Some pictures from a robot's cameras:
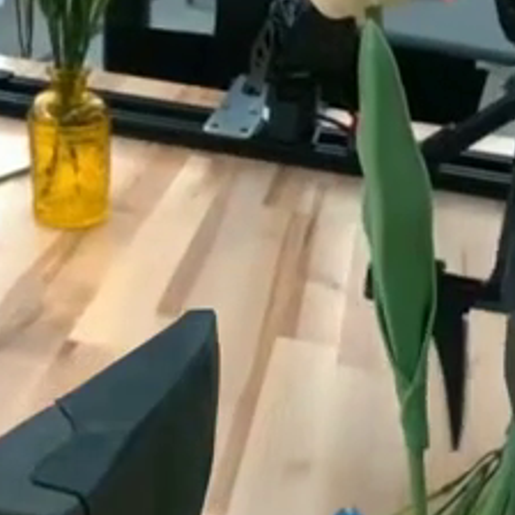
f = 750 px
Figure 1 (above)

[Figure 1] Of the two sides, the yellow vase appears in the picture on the left.
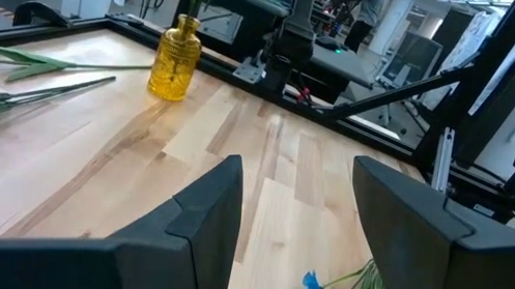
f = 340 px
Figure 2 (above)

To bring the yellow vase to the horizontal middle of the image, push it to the right.
